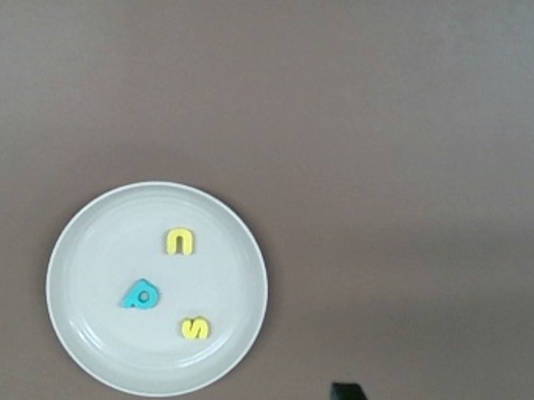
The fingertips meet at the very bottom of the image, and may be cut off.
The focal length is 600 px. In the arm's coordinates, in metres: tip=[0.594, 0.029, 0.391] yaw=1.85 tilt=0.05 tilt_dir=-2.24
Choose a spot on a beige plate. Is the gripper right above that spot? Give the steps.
Beige plate: pixel (97, 266)
Spot straight below the gripper: (194, 211)
Gap right in the picture ≈ -0.090 m
Gap up in the picture ≈ -0.050 m
Picture right, in the arm's axes = (cos(yaw), sin(yaw)) = (cos(1.85), sin(1.85)) = (-0.276, 0.961)
Picture up, in the arm's axes = (-sin(yaw), cos(yaw)) = (-0.961, -0.276)
Move = gap right * picture right + gap up * picture up = -0.090 * (-0.276, 0.961) + (-0.050) * (-0.961, -0.276) = (0.073, -0.073) m
New position = tip + move = (0.594, 0.029) + (0.073, -0.073) = (0.667, -0.044) m
Distance to move = sqrt(0.073^2 + (-0.073)^2) = 0.103 m
Lined up (within 0.02 m)? 0.103 >= 0.02, so no
